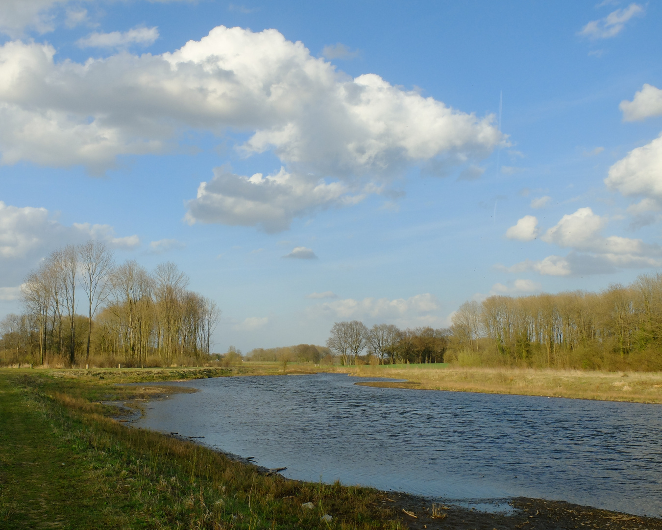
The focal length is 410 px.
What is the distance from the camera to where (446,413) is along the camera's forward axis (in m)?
29.6

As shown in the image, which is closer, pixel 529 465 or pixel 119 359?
pixel 529 465

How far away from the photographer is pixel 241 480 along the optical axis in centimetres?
1116

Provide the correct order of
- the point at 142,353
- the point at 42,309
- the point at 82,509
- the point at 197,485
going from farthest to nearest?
the point at 142,353 → the point at 42,309 → the point at 197,485 → the point at 82,509

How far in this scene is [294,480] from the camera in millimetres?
12195

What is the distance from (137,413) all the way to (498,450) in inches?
826

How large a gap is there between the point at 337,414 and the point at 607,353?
138 ft

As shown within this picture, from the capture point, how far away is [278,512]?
8.96m

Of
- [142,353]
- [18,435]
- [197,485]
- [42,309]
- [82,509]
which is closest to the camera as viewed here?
[82,509]

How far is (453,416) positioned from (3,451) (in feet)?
81.6

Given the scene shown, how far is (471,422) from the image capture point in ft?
84.3

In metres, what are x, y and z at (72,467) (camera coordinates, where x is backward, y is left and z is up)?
(-9.68, 6.04, -4.72)

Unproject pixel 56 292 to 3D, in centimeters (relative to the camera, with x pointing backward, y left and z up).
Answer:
(-6147, 4075, -403)

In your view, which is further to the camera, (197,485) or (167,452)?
(167,452)

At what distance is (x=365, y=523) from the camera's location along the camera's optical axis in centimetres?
868

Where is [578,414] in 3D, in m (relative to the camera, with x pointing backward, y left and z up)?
(-29.00, -17.34, -10.43)

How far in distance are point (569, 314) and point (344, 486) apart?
63972 millimetres

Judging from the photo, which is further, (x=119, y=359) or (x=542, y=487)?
(x=119, y=359)

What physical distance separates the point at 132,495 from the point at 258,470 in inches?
240

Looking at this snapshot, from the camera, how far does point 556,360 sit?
6125 cm

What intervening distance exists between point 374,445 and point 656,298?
5048 cm

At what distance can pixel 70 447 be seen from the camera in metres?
11.4

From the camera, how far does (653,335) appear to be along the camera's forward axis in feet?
161
